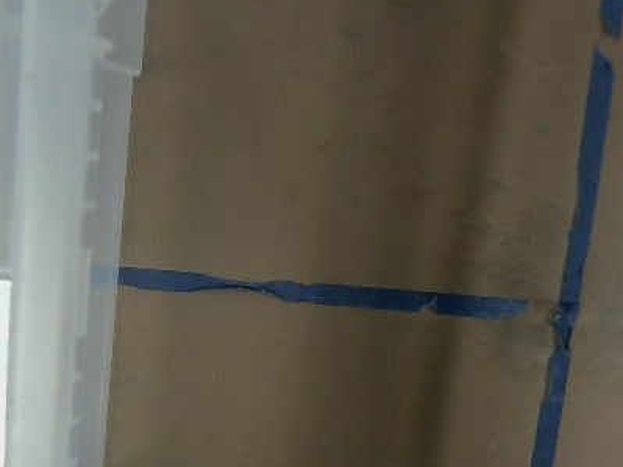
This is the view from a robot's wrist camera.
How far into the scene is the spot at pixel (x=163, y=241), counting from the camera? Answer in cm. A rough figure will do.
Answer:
33 centimeters
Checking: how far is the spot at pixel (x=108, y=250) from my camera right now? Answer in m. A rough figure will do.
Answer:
0.33 meters
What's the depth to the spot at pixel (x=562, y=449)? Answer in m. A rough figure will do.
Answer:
0.34 meters
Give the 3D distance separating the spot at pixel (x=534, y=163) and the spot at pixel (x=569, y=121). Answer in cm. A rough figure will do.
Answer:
2 centimeters
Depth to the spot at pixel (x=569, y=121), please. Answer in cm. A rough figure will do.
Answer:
32 centimeters
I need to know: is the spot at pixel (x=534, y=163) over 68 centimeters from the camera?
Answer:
no
